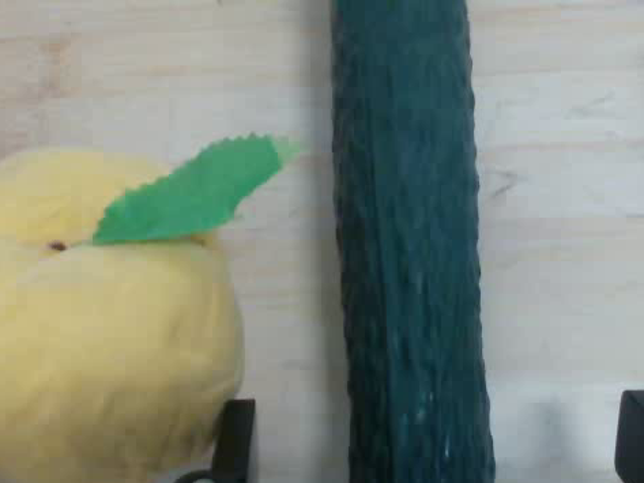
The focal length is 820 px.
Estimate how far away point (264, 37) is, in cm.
26.3
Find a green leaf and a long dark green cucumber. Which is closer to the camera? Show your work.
Green leaf: at (153, 214), depth ≈ 17.7 cm
Long dark green cucumber: at (403, 101), depth ≈ 21.1 cm
Depths: 17.7 < 21.1
Closer: green leaf
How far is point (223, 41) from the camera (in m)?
0.264
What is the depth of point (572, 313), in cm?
22.8
